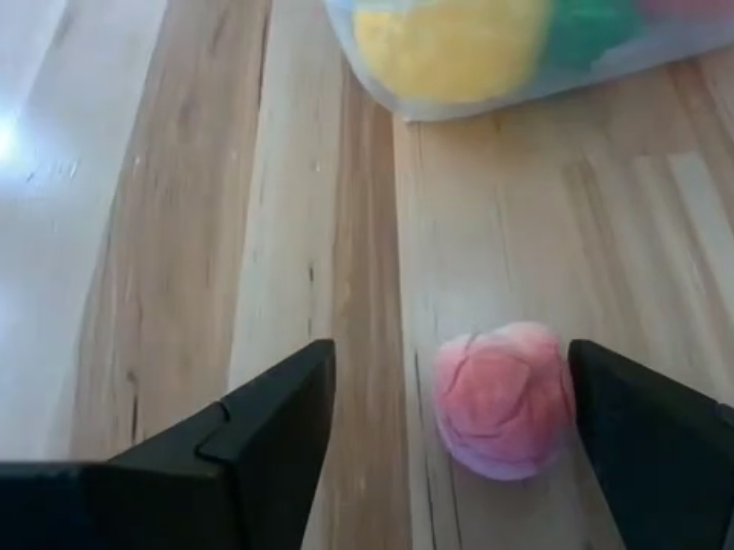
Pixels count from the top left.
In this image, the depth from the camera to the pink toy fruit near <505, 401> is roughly 8.7 centimetres.
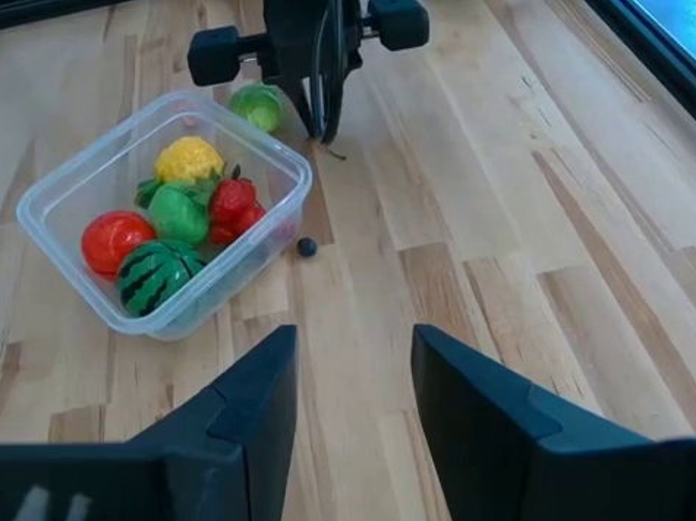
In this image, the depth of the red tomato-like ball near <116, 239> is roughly 33.9 centimetres.
